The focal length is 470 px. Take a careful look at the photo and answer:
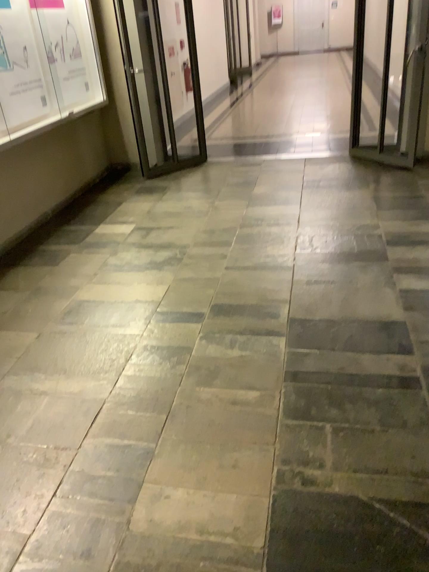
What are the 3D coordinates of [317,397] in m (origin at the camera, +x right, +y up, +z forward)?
(0.43, -0.49, 1.98)

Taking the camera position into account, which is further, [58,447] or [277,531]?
[58,447]

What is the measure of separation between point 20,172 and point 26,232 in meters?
0.48

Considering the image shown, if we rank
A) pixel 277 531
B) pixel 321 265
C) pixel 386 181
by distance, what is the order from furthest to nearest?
pixel 386 181
pixel 321 265
pixel 277 531

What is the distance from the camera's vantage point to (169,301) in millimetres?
2805

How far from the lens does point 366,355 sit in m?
2.19

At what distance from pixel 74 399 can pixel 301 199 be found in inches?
108

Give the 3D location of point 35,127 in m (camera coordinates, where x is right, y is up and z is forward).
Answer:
(-1.47, 1.26, 3.93)

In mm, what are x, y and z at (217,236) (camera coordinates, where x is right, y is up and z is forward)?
(24, 324, 3584)

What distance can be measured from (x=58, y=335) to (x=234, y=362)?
102 cm

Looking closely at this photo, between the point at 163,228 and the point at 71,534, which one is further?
the point at 163,228

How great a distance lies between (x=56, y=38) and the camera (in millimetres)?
4223

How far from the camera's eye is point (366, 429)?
71.2 inches

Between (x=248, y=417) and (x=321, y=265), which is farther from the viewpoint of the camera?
(x=321, y=265)

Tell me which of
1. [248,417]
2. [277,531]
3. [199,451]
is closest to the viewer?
[277,531]

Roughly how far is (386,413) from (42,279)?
93.4 inches

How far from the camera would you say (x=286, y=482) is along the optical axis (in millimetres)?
1635

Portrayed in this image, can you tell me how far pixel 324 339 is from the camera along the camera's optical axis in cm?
233

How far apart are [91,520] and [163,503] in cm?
24

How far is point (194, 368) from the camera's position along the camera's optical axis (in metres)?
2.23

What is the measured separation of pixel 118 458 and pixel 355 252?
6.73 ft

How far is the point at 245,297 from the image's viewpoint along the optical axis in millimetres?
2760

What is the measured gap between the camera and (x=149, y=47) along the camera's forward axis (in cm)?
471
